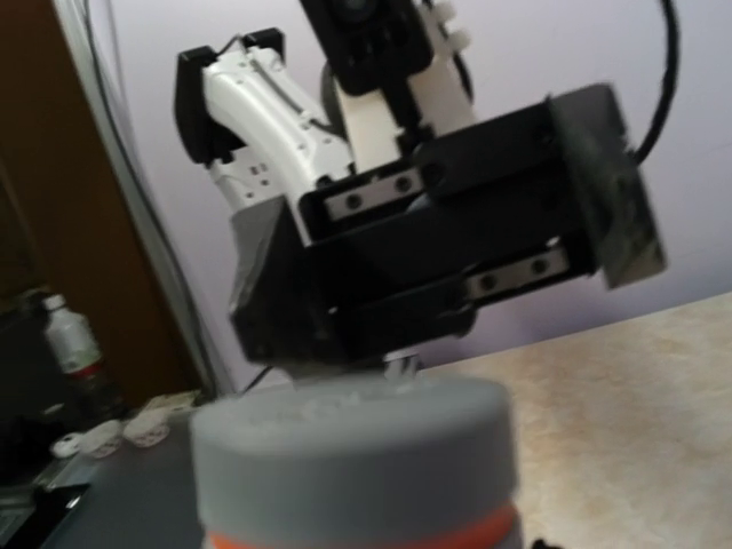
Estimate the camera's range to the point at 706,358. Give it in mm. 559 millimeters
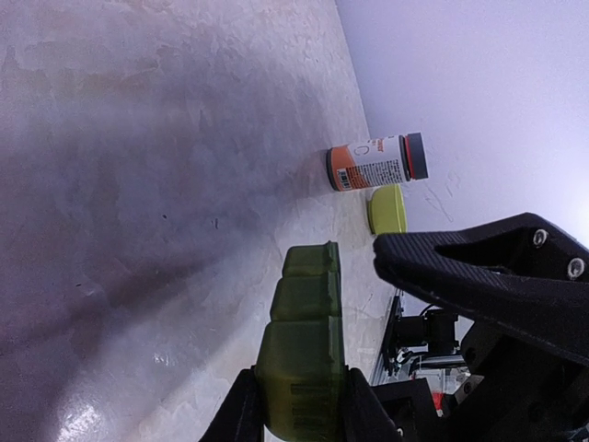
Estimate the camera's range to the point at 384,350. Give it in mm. 517 millimeters
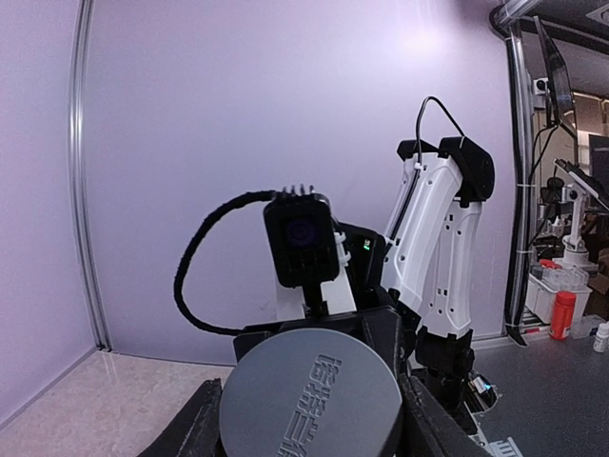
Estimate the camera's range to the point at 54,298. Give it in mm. 595 millimeters
